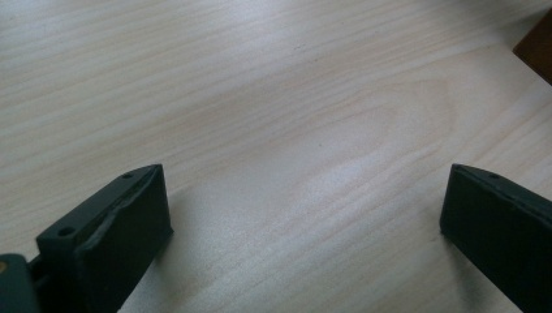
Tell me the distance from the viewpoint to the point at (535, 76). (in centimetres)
Its depth is about 13 centimetres.

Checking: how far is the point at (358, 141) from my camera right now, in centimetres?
Estimated at 11 centimetres.

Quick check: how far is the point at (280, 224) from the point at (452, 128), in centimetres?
It's about 8 centimetres.

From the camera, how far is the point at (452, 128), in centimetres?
11 centimetres or so.

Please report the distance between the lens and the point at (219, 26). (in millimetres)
Its depth is about 141 millimetres.

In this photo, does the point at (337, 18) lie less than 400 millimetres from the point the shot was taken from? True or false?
true

